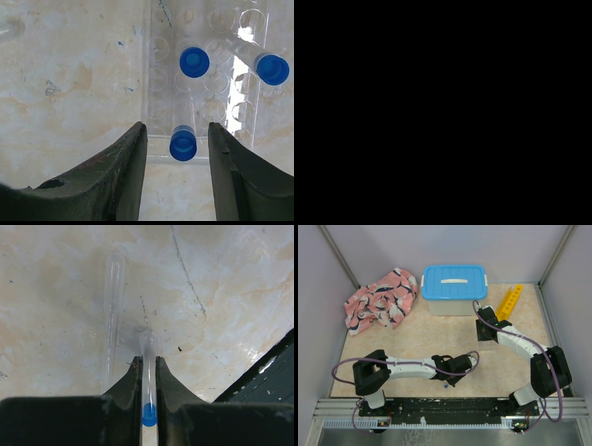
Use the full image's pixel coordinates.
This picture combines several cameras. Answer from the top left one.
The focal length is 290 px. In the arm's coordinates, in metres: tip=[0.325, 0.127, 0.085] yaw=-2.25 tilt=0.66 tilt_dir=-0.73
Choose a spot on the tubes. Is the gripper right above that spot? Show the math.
Tubes: pixel (194, 61)
Where the gripper would land: (179, 127)
Offset right in the image ≈ 0.006 m
Offset up in the image ≈ 0.036 m
Image right, in the arm's axes = (cos(yaw), sin(yaw)) = (cos(-2.25), sin(-2.25)) = (-0.628, -0.778)
Image up, in the arm's axes = (-sin(yaw), cos(yaw)) = (0.778, -0.628)
Move = offset right × image right + offset up × image up = 0.006 × (-0.628, -0.778) + 0.036 × (0.778, -0.628) = (0.024, -0.027) m
Target = tip + move = (0.325, 0.127) + (0.024, -0.027) = (0.349, 0.100) m
Length of the move = √(0.024² + (-0.027)²) = 0.036 m
Lined up (within 0.02 m)? 0.036 ≥ 0.02, so no
